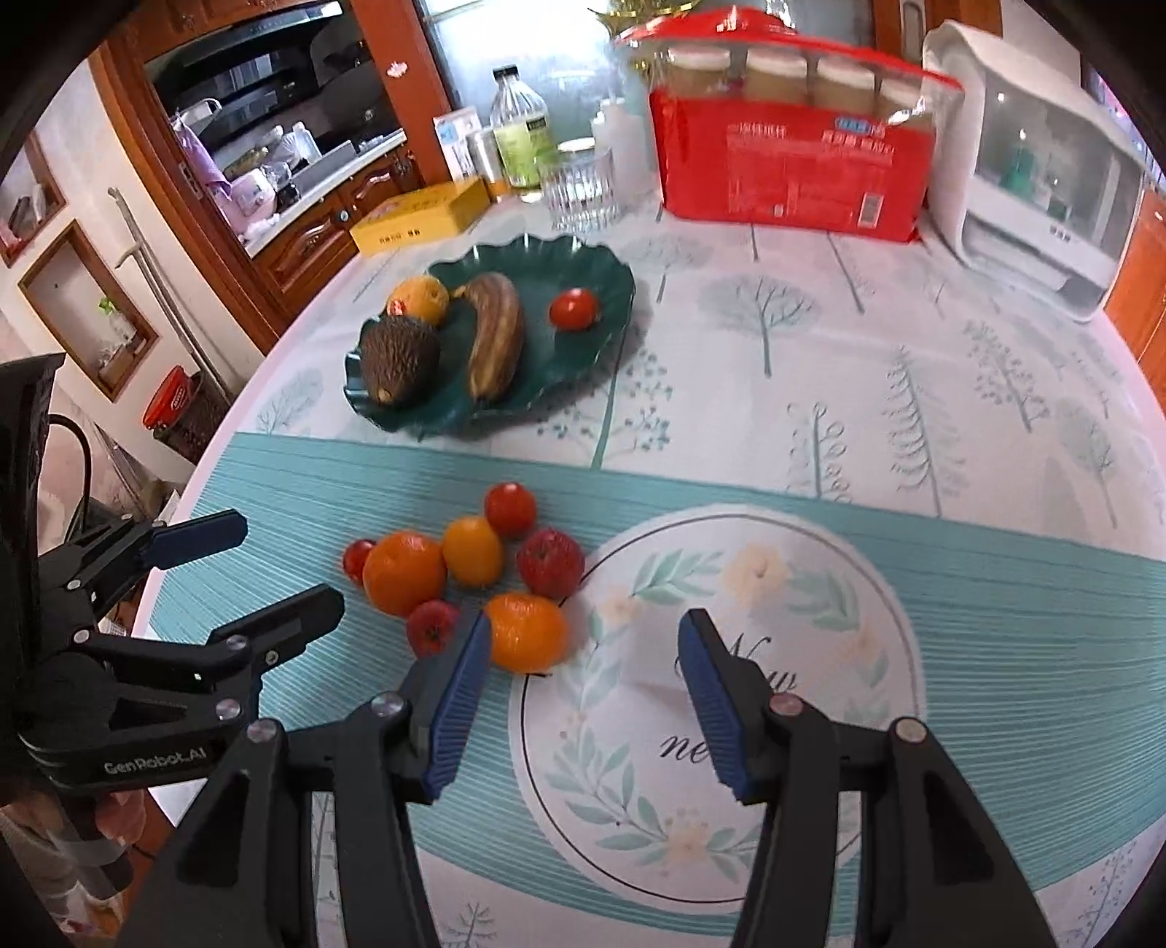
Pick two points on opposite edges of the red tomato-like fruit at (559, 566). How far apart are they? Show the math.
True size ≈ 3.2 cm
Endpoints: (518, 553), (582, 574)
Size in the image = √((582 - 518)² + (574 - 553)²) = 67 px
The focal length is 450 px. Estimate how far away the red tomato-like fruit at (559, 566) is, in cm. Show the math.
Distance from the camera = focal length · true size / size in the image = 450 · 3.2 / 67 = 21.5 cm
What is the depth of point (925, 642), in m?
0.169
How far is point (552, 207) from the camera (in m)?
0.399
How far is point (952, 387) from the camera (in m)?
0.236
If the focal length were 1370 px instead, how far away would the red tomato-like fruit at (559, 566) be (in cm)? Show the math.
Distance from the camera = focal length · true size / size in the image = 1370 · 3.2 / 67 = 65.4 cm
